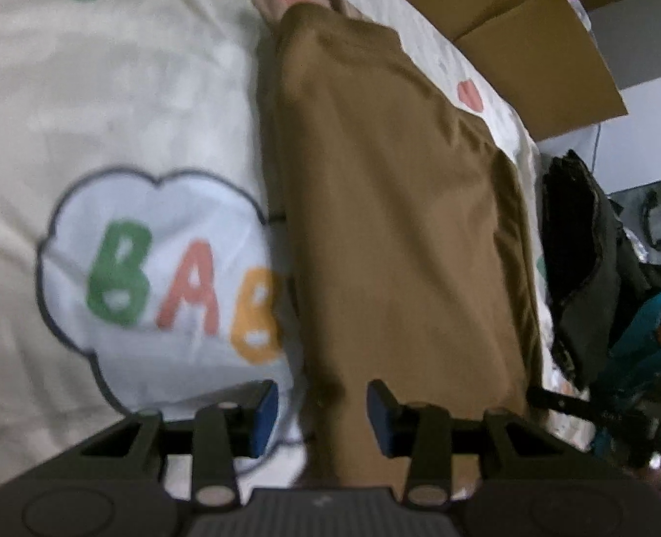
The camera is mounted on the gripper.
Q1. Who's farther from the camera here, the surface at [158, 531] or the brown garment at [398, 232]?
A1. the brown garment at [398, 232]

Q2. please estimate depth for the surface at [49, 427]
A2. approx. 0.099 metres

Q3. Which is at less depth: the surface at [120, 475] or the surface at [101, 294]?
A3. the surface at [120, 475]

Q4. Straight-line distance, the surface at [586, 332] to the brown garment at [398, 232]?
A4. approx. 0.360 metres

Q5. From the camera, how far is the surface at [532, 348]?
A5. approx. 0.307 metres

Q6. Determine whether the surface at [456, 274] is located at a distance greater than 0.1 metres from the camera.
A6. yes

